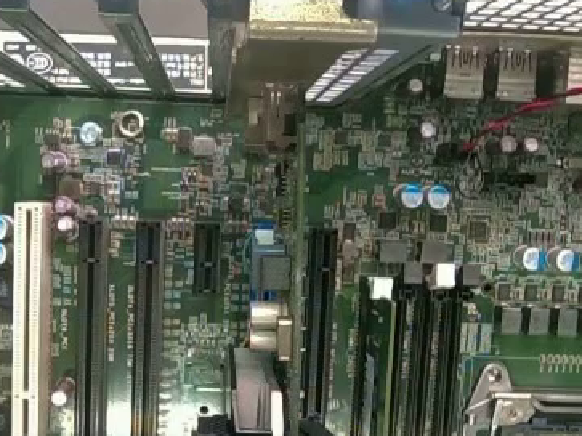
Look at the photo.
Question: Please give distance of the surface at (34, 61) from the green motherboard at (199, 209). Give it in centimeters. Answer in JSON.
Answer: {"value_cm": 8.1}

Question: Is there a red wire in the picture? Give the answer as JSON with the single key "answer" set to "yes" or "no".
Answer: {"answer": "yes"}

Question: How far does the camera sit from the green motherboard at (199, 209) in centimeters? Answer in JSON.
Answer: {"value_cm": 22.5}

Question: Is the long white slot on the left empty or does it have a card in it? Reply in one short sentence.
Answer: The long white slot is empty.

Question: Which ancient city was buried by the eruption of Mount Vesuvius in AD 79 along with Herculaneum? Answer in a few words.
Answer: Pompeii

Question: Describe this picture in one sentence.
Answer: It is a view down onto a green computer circuit board with long slots, small electronic parts, and metal brackets along the top edge.

